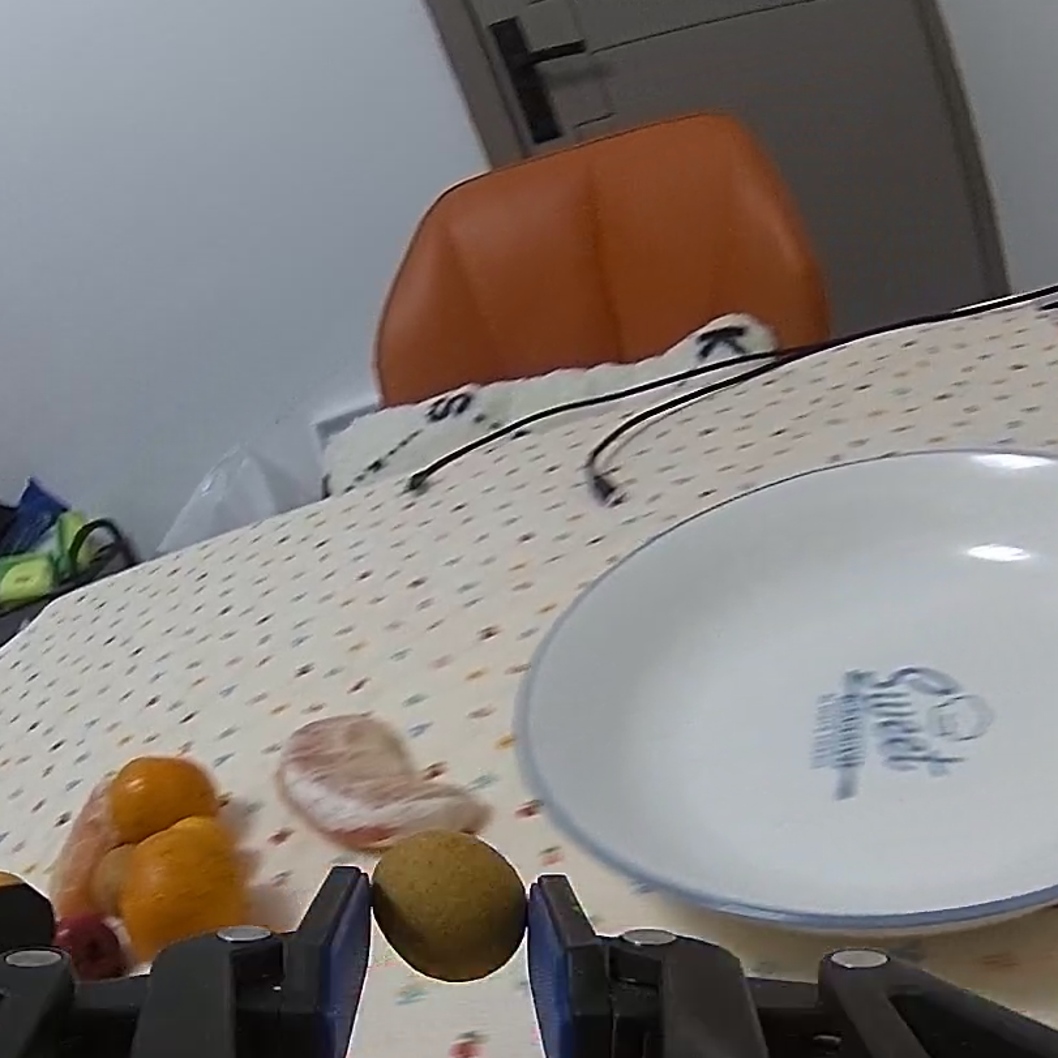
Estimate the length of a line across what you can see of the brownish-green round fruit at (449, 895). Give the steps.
True size ≈ 2.1 cm
Edges: (449, 831), (449, 981)
Apparent size = 981 - 831 = 150 px
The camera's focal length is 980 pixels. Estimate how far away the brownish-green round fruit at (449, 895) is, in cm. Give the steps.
Distance from the camera = focal length · true size / apparent size = 980 · 2.1 / 150 = 13.7 cm
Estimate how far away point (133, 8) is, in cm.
144.8
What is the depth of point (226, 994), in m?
0.084
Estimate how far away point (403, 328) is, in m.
0.961
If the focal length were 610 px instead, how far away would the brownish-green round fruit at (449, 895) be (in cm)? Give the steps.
Distance from the camera = focal length · true size / apparent size = 610 · 2.1 / 150 = 8.5 cm
